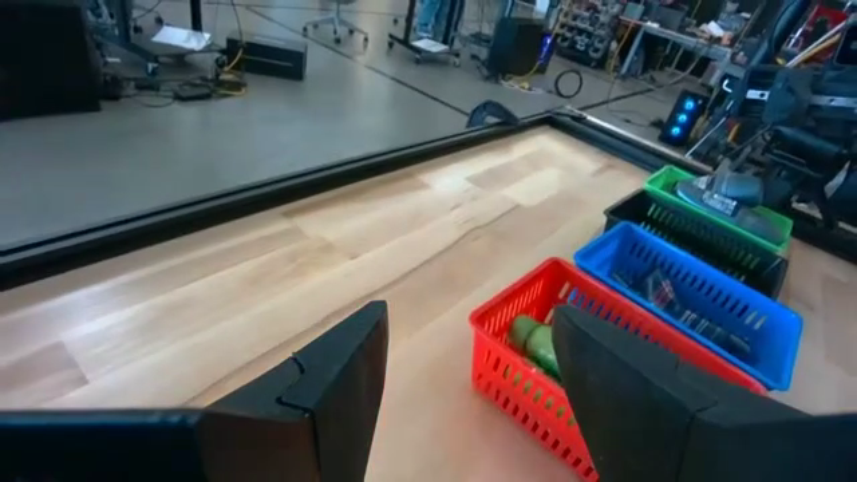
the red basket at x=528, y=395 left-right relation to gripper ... Right
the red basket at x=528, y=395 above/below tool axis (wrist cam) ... 115mm down
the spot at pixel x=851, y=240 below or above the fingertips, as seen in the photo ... Above
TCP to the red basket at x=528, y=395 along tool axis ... 113mm
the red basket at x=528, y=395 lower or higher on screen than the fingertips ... Lower
